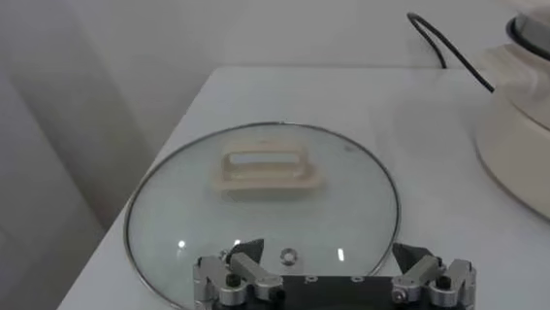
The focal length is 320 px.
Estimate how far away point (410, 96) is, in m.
0.537
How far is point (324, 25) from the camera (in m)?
0.584
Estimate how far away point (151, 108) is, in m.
0.684
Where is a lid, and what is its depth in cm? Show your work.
Pixel: (276, 182)
Endpoints: (126, 238), (392, 181)
Span in the image = sqrt((392 - 126)^2 + (238 - 181)^2) = 272 px
Physical span: about 28.0 cm
Distance from the camera = focal length * physical span / span in the image = 320 * 28.0 / 272 = 32.9 cm
